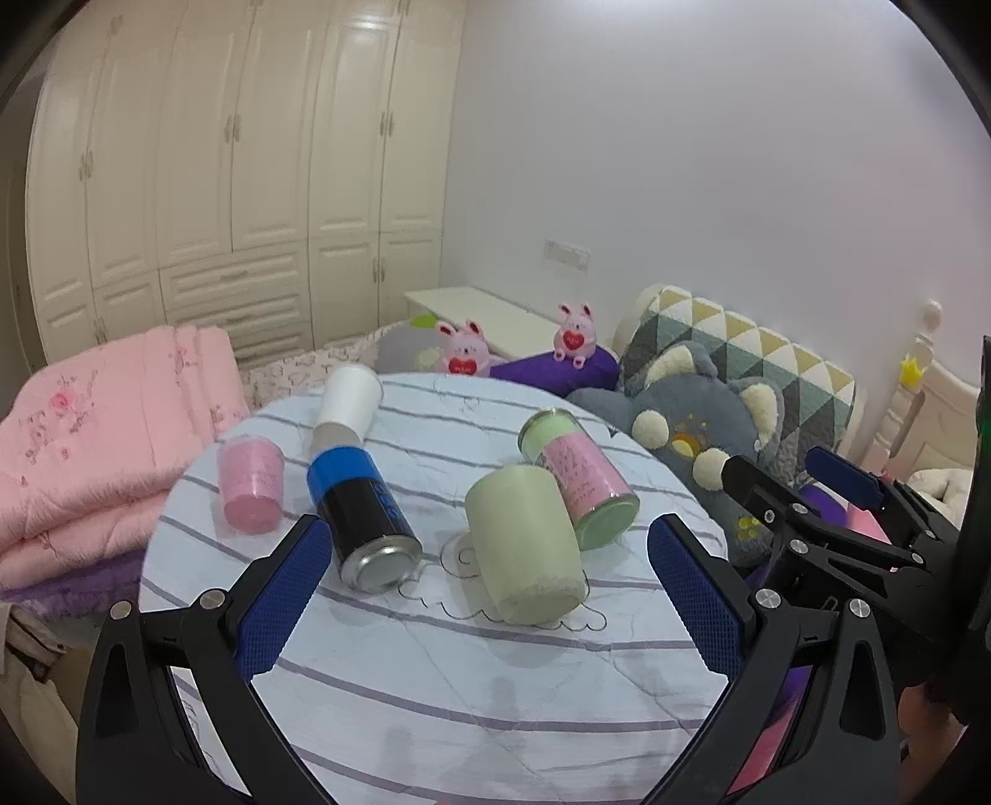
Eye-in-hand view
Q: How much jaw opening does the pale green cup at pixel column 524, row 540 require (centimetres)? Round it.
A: About 7 centimetres
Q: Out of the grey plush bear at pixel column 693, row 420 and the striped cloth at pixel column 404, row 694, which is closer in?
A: The striped cloth
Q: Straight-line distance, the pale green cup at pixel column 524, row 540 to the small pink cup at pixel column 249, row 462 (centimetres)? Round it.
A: About 23 centimetres
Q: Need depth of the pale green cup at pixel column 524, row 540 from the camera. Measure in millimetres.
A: About 243 millimetres
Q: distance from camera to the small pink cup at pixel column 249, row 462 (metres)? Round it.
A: About 0.28 metres
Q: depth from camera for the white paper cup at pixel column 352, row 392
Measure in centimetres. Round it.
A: About 39 centimetres
